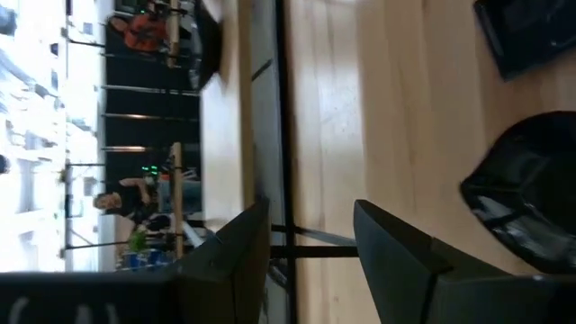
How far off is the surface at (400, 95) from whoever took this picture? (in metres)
That's 0.288 metres.

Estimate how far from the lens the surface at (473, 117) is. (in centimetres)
I'd estimate 22.1 centimetres.

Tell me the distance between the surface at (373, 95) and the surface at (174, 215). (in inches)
My estimate is 124.0 inches.

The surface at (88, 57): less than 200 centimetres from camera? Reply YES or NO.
NO.

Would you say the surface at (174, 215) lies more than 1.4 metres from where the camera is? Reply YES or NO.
YES.

